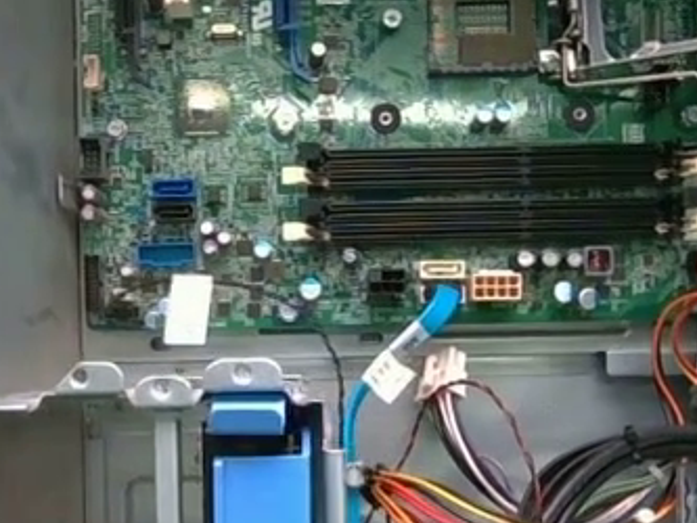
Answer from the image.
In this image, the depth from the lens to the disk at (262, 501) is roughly 179 mm.
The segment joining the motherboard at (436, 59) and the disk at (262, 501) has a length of 211 mm.
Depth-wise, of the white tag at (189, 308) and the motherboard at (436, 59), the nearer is the white tag.
